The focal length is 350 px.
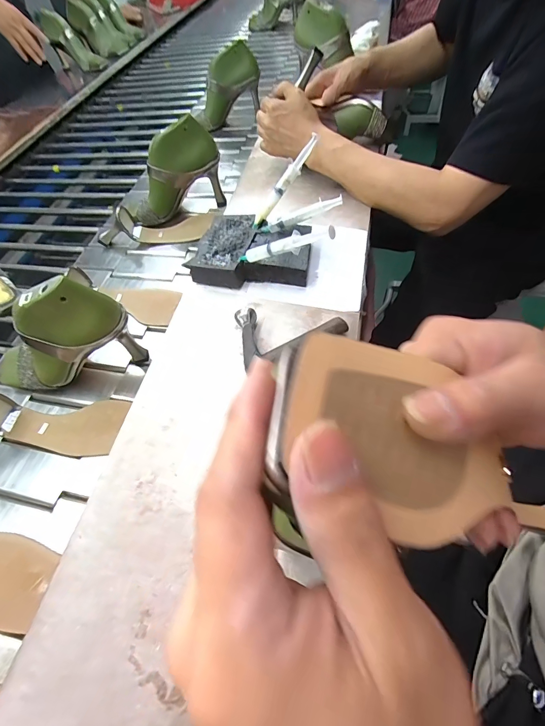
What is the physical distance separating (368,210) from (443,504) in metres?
0.54

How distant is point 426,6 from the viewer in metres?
1.70

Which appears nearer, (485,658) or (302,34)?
(485,658)

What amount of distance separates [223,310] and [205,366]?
94 mm

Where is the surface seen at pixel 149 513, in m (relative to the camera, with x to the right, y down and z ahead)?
(-0.119, 0.146, 0.335)

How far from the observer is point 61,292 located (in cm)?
38.5

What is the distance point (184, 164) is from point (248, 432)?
2.232ft

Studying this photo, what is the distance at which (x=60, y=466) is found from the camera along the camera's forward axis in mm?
431

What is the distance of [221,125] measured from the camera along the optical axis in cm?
93.6

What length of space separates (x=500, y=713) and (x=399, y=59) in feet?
3.22

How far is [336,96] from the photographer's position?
601 millimetres

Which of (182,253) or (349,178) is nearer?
(349,178)

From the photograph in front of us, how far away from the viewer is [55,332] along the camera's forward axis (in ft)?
1.35

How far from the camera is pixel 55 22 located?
119.6 cm

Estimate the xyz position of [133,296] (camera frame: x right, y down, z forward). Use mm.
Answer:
(-236, -113, 586)

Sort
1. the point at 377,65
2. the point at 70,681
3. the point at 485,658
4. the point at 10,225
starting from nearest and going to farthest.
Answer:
1. the point at 70,681
2. the point at 485,658
3. the point at 377,65
4. the point at 10,225

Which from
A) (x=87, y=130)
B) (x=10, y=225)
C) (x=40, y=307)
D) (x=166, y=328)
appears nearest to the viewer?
(x=40, y=307)

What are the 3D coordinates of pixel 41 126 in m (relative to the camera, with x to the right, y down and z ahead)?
(-0.687, -0.702, 1.028)

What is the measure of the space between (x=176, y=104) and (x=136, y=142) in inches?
11.38

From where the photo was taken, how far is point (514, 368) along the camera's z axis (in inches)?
5.96

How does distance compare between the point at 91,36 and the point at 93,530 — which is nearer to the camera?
the point at 93,530

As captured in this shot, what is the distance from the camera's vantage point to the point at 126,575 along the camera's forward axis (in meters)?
0.31

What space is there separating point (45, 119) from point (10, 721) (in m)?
1.37
